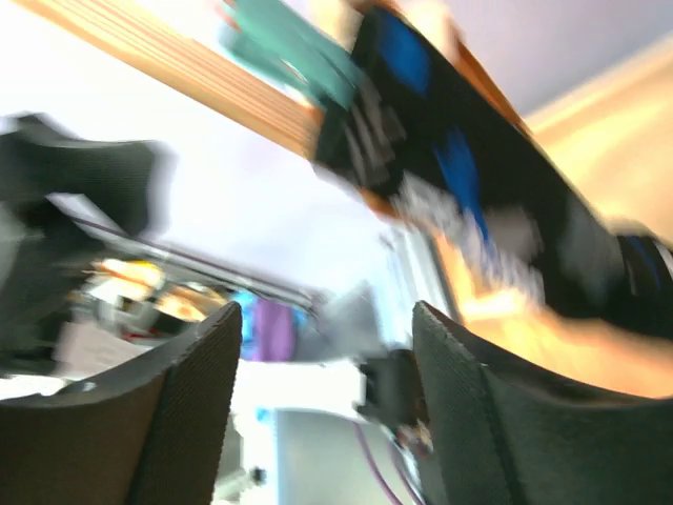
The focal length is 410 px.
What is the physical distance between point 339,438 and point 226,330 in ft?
2.041

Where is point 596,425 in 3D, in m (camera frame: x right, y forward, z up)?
(0.032, 0.049, -0.021)

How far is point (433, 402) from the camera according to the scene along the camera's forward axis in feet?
0.389

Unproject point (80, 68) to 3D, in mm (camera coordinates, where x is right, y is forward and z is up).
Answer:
(-294, 471, 213)

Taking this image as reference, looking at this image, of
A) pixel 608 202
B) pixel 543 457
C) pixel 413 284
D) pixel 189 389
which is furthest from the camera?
pixel 413 284

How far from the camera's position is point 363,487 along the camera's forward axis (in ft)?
1.950

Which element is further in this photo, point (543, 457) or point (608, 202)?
point (608, 202)

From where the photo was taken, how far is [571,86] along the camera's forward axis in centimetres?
53.0

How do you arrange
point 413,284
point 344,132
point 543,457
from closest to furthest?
point 543,457
point 344,132
point 413,284

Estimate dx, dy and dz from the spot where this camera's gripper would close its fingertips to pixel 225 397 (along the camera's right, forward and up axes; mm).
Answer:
(-30, -30, -23)

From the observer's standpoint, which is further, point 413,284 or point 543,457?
point 413,284

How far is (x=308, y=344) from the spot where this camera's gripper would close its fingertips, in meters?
0.705

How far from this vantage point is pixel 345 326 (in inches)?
29.72

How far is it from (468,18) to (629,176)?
0.249 m

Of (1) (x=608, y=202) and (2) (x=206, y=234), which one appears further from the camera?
(2) (x=206, y=234)

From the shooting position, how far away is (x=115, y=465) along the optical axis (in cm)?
6.2

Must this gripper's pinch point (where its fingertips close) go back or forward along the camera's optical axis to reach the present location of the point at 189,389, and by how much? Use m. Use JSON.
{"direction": "back", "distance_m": 0.059}

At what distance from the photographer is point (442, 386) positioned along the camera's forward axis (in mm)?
109

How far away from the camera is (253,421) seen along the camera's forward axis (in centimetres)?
91.0

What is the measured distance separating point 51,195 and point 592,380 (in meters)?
0.487

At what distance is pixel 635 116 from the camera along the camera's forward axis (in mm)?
452

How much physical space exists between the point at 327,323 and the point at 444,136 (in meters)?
0.677

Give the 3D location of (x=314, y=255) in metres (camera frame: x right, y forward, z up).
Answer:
(-0.032, 0.771, -0.008)

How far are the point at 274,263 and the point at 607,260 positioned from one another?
0.611 m

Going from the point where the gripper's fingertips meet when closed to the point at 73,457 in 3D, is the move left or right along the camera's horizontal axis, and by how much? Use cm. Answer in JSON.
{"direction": "left", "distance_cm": 3.4}

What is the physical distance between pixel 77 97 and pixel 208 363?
531 mm

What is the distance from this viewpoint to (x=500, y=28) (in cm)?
46.9
